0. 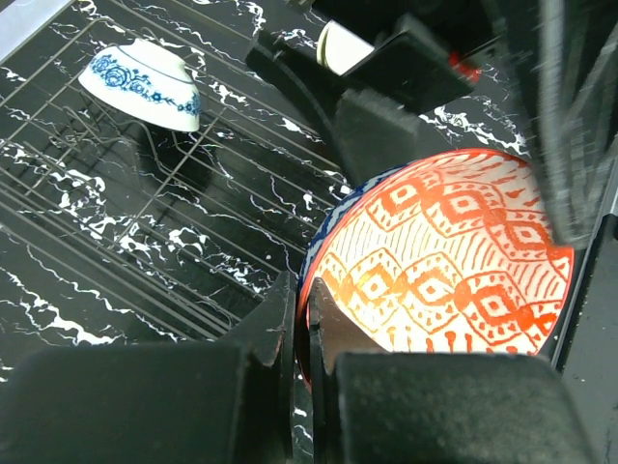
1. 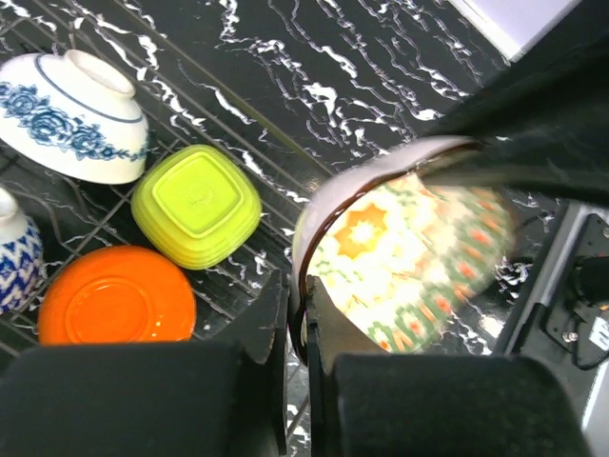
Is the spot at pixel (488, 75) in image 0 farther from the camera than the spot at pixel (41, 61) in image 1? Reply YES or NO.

YES

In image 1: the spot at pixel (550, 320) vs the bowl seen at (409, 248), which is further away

the spot at pixel (550, 320)

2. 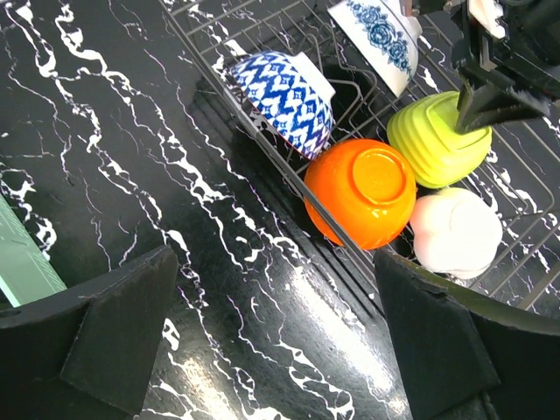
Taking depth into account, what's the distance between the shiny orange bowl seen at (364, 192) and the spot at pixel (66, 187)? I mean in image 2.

29.5cm

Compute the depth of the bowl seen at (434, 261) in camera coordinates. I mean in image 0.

17.6cm

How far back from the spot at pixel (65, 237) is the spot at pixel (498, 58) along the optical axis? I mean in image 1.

20.4cm

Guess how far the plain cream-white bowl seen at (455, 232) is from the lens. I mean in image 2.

32.5cm

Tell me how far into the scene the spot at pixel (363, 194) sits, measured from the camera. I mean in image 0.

12.5cm

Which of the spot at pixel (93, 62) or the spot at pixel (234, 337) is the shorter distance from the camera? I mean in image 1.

the spot at pixel (234, 337)

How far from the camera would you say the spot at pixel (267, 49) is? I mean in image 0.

17.0cm

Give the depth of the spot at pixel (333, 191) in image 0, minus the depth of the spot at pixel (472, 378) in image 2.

35.9cm

